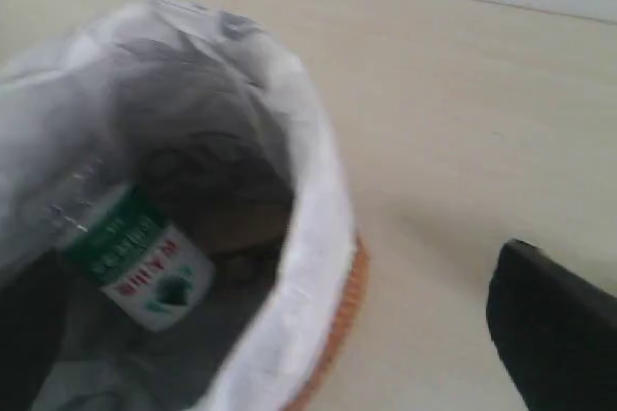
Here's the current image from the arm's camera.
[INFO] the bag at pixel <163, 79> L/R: Left
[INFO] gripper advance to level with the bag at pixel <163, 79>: 8.7 inches
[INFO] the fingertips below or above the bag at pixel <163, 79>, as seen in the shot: Below
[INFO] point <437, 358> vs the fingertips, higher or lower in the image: Lower
